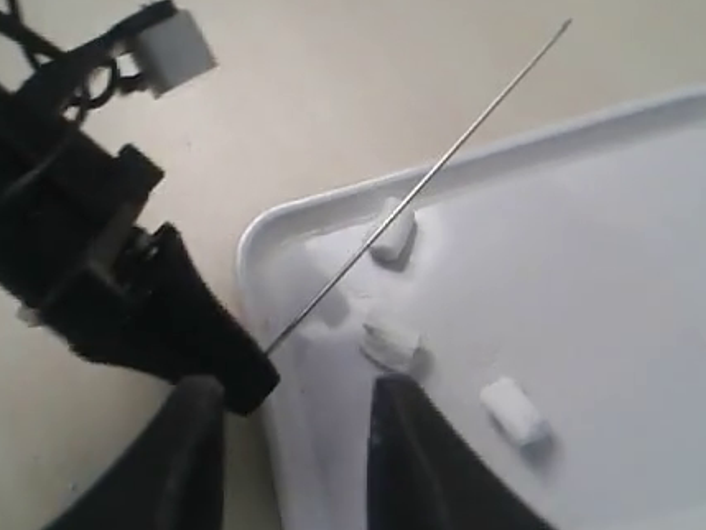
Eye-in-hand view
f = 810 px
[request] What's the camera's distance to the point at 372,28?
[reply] 17.8in.
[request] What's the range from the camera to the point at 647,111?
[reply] 15.7in.
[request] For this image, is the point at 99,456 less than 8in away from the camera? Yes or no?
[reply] No.
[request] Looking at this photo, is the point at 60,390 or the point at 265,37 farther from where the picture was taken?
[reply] The point at 265,37.
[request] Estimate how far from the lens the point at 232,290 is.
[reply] 16.0in.
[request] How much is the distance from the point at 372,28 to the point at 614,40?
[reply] 5.0in.
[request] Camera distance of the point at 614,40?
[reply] 16.7in.
